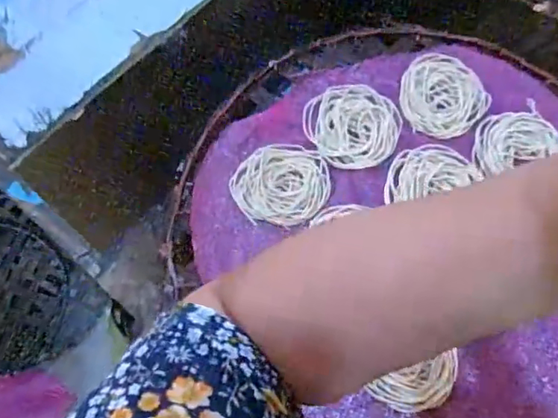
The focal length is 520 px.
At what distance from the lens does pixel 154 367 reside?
0.217 m

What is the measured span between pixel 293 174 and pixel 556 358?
0.228m

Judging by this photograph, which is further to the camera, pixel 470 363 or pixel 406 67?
pixel 406 67

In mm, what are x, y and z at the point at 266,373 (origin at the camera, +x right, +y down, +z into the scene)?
(-5, 71, 226)

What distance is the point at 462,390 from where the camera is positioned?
0.350 meters

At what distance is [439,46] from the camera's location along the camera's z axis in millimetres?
450

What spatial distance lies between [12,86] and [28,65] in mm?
22

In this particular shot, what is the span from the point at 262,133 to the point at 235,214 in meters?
0.078

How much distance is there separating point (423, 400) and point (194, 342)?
19.2 centimetres

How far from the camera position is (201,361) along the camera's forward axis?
0.216 meters

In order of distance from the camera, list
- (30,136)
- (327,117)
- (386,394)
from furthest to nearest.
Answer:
(327,117), (30,136), (386,394)

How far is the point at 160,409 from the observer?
197 millimetres

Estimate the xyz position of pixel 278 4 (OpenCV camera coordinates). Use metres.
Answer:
(0.000, -0.183, 0.452)

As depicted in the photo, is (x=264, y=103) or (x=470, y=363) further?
(x=264, y=103)

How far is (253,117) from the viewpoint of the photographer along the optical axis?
42.8cm

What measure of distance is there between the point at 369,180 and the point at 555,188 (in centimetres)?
23.7

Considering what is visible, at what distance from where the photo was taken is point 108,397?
0.683 ft

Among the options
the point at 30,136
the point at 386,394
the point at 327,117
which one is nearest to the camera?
the point at 386,394

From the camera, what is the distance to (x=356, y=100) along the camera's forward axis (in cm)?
42.7

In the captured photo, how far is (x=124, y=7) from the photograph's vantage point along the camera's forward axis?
43.1cm

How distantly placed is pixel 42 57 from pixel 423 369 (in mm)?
367

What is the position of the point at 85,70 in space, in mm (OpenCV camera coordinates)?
(-148, -108, 398)
